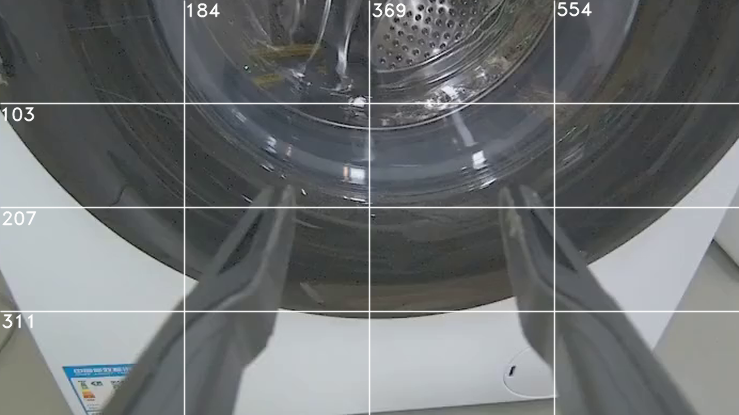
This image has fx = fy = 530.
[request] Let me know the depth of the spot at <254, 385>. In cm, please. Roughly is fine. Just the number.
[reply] 54
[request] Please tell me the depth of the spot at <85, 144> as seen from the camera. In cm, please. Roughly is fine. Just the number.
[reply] 33
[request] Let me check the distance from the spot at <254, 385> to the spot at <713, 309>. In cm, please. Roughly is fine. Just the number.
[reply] 66
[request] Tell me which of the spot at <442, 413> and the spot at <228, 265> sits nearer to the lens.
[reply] spot at <228, 265>
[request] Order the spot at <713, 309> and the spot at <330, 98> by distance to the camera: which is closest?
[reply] spot at <330, 98>
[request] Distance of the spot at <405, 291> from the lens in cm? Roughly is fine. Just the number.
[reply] 42
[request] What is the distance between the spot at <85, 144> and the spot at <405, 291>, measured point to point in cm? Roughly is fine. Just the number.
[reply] 24
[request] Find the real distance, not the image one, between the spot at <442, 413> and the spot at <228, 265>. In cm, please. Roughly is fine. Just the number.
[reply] 57
